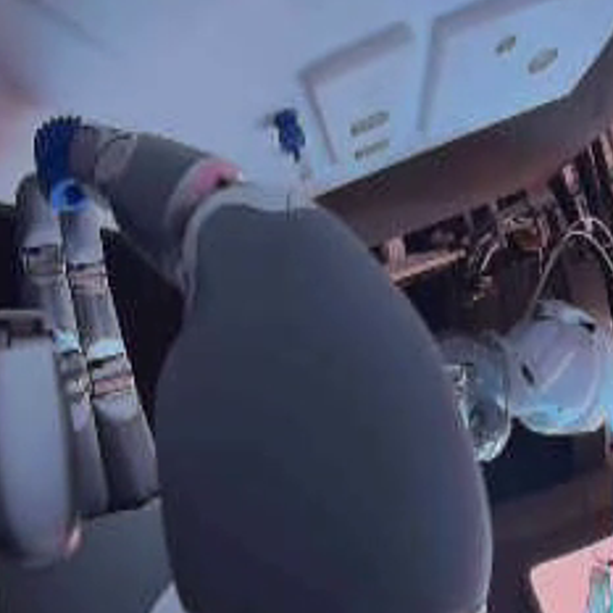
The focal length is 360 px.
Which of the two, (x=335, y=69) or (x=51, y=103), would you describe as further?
(x=335, y=69)

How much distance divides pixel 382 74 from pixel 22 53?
0.153m

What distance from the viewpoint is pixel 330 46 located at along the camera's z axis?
14.1 cm

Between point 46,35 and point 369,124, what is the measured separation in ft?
0.574

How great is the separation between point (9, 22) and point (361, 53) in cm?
13.8

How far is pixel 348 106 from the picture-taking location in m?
0.178

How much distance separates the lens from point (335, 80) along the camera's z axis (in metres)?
0.152

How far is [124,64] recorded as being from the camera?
0.334ft

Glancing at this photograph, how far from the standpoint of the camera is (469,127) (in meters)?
0.276

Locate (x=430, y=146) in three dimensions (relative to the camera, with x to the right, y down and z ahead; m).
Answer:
(0.110, -0.105, 0.293)

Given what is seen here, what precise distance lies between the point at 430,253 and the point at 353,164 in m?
1.481

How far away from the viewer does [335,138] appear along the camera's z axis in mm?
207

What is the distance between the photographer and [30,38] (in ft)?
0.233

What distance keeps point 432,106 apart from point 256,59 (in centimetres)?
13.0

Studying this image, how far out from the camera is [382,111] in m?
0.196

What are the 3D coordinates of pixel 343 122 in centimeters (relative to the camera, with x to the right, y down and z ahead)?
(2.4, -8.1, 19.2)

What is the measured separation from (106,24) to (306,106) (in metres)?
0.117

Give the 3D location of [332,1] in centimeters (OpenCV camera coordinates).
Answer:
(1.6, -8.6, 11.3)

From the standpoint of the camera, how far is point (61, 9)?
0.218 feet
